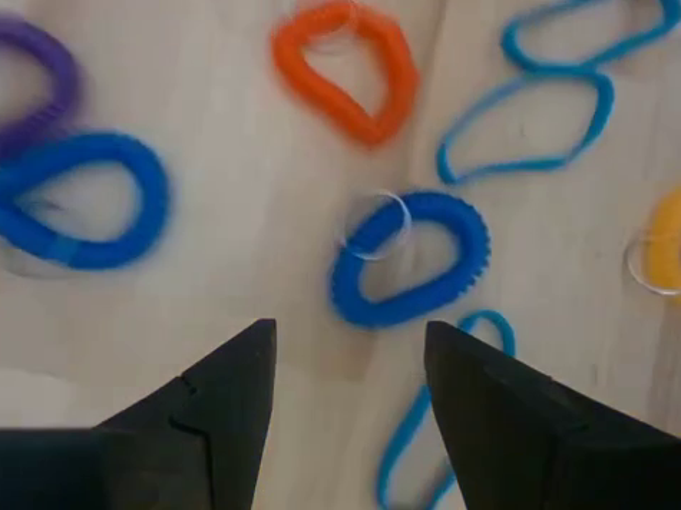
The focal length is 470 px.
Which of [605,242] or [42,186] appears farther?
[605,242]

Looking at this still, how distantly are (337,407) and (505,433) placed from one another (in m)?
0.094

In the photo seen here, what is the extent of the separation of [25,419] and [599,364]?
0.201 meters

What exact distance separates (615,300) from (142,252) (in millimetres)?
173

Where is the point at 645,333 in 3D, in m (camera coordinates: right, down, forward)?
(0.117, 0.030, 0.183)

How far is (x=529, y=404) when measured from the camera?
6.7 centimetres

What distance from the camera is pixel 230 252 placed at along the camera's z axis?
0.507 ft

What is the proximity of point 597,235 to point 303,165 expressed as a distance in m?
0.115

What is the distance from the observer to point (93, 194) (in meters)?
0.147

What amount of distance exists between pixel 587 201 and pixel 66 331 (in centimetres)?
19.1

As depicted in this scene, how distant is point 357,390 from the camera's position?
0.160 metres

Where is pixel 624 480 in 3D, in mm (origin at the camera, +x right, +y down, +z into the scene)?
(29, 23, 49)

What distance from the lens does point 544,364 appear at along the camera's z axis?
17.4cm

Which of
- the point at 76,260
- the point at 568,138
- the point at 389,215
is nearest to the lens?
the point at 76,260

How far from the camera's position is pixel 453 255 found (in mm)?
170

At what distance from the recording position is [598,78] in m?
0.185

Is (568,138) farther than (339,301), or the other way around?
(568,138)

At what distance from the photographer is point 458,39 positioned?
175 mm

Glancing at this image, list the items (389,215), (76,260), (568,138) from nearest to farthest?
(76,260) → (389,215) → (568,138)

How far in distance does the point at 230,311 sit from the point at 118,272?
0.038 m

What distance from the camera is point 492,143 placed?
0.175m

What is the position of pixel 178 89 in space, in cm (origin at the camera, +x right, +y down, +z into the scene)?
(-5.5, -5.6, 15.4)

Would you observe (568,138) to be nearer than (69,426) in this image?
No
